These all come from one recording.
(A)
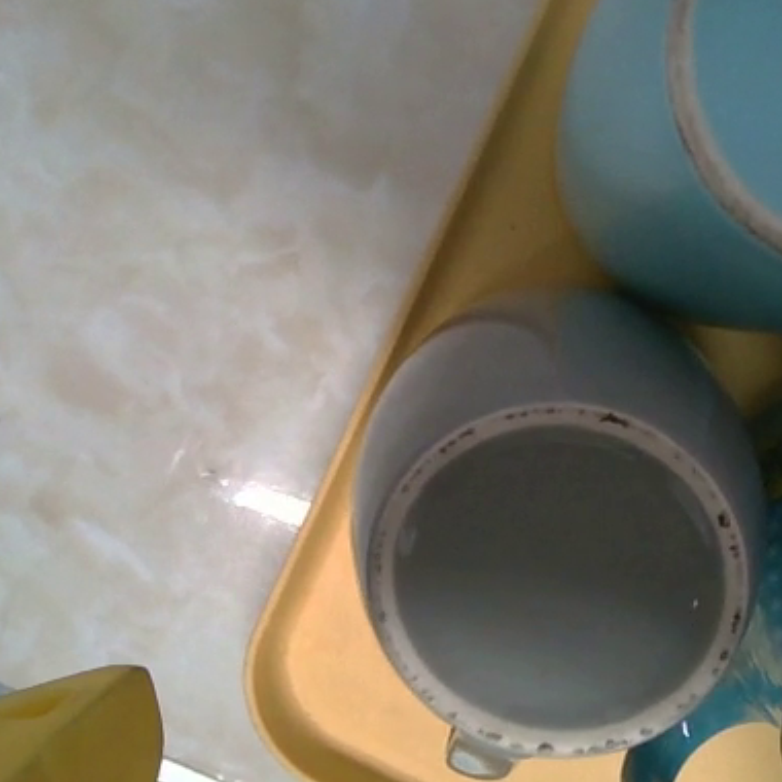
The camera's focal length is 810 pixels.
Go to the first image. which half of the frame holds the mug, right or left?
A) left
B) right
B
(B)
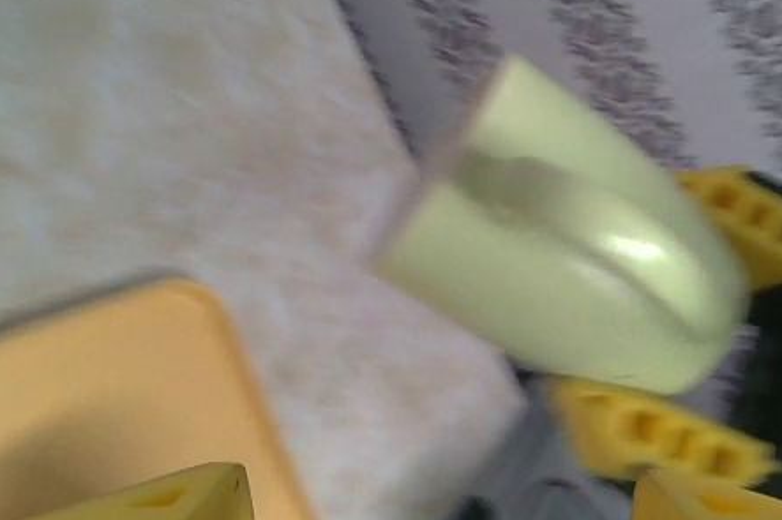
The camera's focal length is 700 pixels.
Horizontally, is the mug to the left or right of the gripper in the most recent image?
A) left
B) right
B
